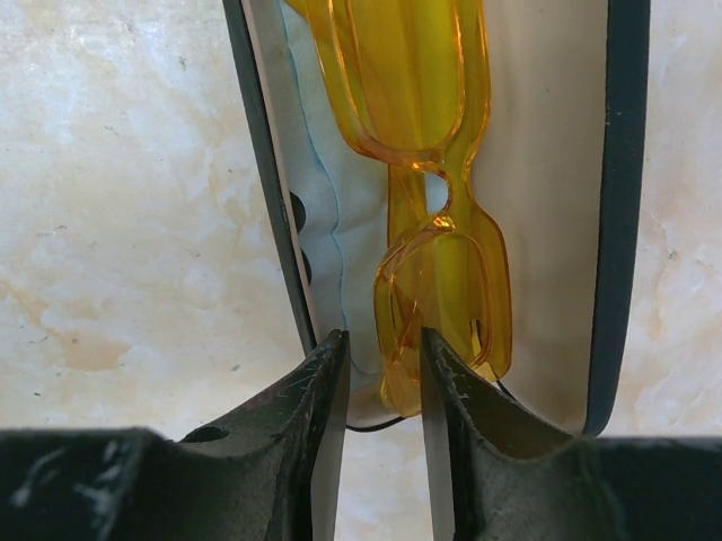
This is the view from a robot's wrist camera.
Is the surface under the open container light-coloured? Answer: Yes, it is.
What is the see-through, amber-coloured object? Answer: A pair of glasses
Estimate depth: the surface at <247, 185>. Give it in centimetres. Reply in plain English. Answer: The camera is 15.8 cm from the surface at <247, 185>.
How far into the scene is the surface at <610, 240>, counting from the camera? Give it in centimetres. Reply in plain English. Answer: 9.9 cm or so.
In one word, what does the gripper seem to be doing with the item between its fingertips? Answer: Grasping
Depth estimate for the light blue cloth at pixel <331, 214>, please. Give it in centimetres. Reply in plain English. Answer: 15.5 cm, roughly.
